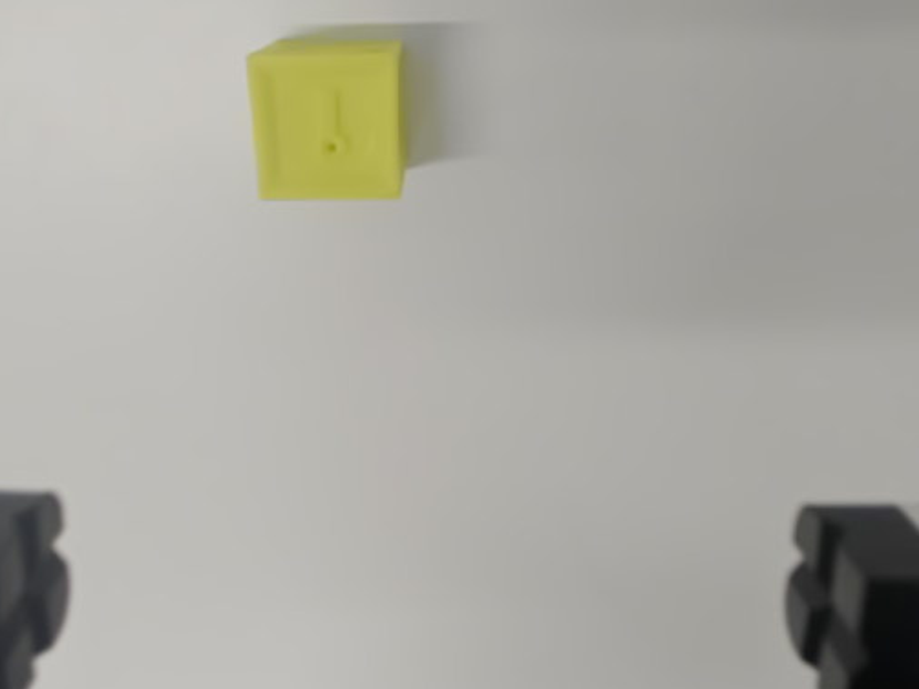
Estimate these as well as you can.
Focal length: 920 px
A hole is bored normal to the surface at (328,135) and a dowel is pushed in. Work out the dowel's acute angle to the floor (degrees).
~88 deg
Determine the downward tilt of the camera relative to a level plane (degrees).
~68 deg
